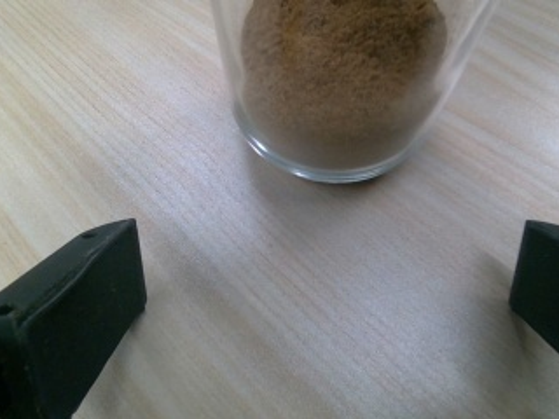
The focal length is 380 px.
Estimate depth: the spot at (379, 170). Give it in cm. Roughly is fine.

Approximately 14 cm.

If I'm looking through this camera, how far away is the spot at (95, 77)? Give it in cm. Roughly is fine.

The spot at (95, 77) sits about 18 cm away.

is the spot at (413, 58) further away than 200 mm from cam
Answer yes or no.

No.

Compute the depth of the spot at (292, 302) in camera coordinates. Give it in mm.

It's about 131 mm away.

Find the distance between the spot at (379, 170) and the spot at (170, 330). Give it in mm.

Roughly 94 mm.

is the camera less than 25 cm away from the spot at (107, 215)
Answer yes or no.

Yes.

